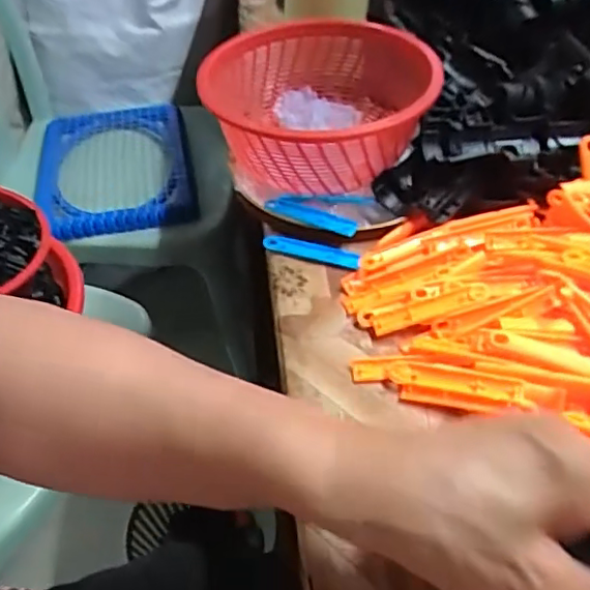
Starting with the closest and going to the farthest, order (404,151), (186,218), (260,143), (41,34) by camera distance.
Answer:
(260,143) → (404,151) → (186,218) → (41,34)

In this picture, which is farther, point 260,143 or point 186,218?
point 186,218

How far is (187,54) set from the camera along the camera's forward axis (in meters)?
1.11

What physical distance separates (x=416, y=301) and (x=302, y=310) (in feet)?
0.25

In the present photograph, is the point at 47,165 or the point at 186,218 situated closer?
the point at 186,218

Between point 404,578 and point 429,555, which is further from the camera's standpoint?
point 404,578

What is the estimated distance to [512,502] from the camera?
0.22 meters

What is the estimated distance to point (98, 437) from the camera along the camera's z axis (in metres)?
0.28

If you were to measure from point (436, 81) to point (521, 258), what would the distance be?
148mm

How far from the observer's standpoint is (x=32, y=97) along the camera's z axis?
1.13m

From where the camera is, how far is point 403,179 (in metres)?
0.48

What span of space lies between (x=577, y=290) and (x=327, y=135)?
0.607ft

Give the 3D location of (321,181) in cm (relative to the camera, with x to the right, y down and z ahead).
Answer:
(2.0, -8.5, 46.4)

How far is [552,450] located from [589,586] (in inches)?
1.99

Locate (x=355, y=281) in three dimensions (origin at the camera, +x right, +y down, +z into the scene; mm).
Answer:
(42, -10, 432)

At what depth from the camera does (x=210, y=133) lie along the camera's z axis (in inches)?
46.98

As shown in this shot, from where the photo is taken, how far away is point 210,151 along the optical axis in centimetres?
124.7

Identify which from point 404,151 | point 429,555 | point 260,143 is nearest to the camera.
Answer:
point 429,555

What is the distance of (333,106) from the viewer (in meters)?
0.55

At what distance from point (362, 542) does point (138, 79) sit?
1070mm

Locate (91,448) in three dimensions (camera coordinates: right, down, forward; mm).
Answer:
(-92, 69, 277)

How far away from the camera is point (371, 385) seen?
14.85 inches

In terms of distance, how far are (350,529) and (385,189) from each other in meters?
0.30
